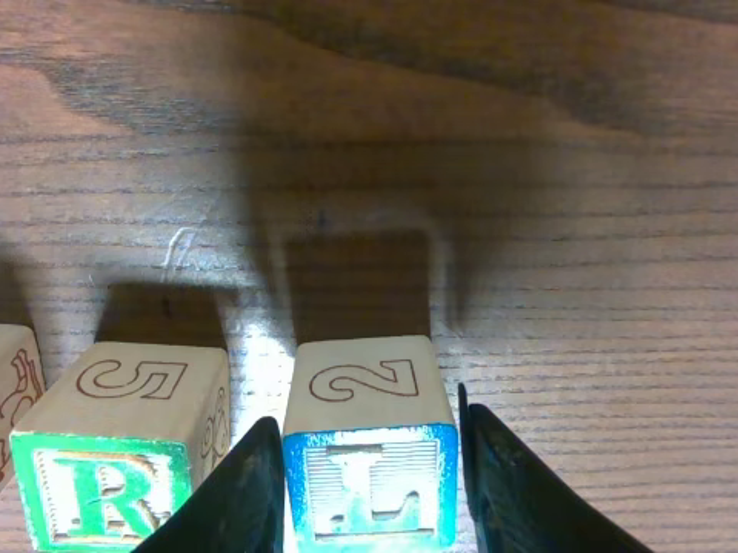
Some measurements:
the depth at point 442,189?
0.099 meters
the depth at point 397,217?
0.100 meters
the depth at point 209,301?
0.105 meters
